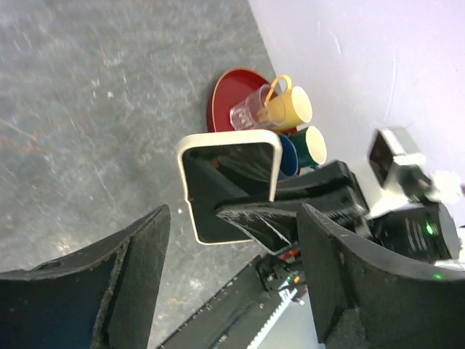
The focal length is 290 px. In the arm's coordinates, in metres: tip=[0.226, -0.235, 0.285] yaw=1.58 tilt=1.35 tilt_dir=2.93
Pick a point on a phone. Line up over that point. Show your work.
Phone: pixel (229, 182)
Where the gripper would land: (70, 253)
Offset right in the image ≈ 0.047 m
Offset up in the image ≈ 0.042 m
Image right, in the arm's axes = (cos(yaw), sin(yaw)) = (cos(1.58), sin(1.58)) = (-0.009, 1.000)
Image up, in the arm's axes = (-sin(yaw), cos(yaw)) = (-1.000, -0.009)
Move = offset right * image right + offset up * image up = 0.047 * (-0.009, 1.000) + 0.042 * (-1.000, -0.009) = (-0.042, 0.047) m
Goal = tip + move = (0.226, -0.235) + (-0.042, 0.047) = (0.184, -0.188) m
Distance to move = sqrt((-0.042)^2 + 0.047^2) = 0.063 m
Lined up before the move (within 0.02 m)? 0.063 >= 0.02, so no
